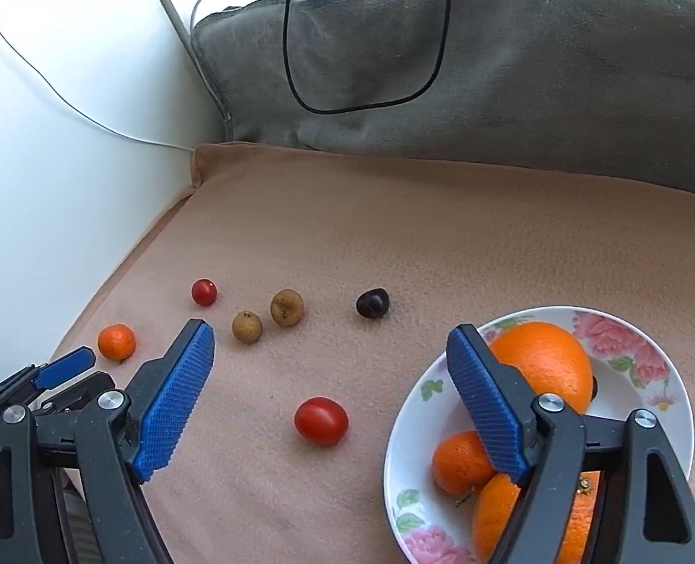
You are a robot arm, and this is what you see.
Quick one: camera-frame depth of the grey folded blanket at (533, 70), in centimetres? Looks like 20.7 cm.
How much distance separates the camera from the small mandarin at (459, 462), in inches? Roughly 6.5 in from the viewpoint.
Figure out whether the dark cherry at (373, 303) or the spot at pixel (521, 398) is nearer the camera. Looks like the spot at pixel (521, 398).
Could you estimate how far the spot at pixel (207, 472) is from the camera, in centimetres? Somewhere near 23.0 cm.
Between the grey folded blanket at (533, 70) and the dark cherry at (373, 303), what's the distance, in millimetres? Close to 210 mm.
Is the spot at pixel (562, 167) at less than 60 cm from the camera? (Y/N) Y.
